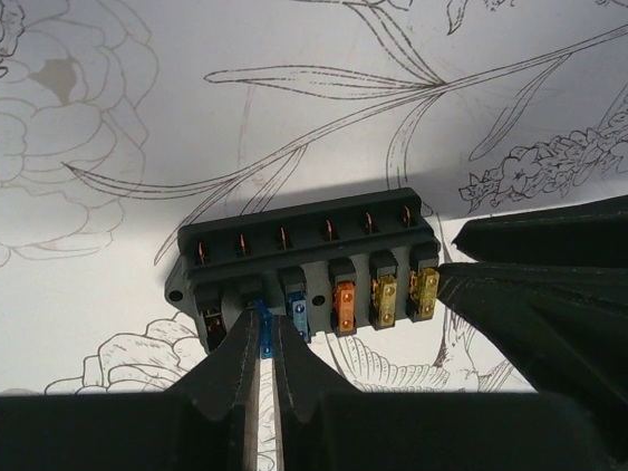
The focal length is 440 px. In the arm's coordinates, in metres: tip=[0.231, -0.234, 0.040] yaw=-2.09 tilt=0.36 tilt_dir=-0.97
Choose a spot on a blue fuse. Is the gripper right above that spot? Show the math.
Blue fuse: pixel (295, 304)
Spot straight below the gripper: (249, 304)
Error right in the image ≈ 0.016 m
Error up in the image ≈ 0.001 m
Image right, in the arm's axes = (cos(yaw), sin(yaw)) = (cos(-2.09), sin(-2.09)) = (-0.496, -0.868)
Image up, in the arm's axes = (-sin(yaw), cos(yaw)) = (0.868, -0.496)
Move = error right · image right + error up · image up = 0.016 · (-0.496, -0.868) + 0.001 · (0.868, -0.496) = (-0.007, -0.014) m
Goal = tip + move = (0.231, -0.234) + (-0.007, -0.014) = (0.224, -0.248) m
Length of the move = √((-0.007)² + (-0.014)²) = 0.016 m
Lined up (within 0.02 m)? 0.016 < 0.02, so yes
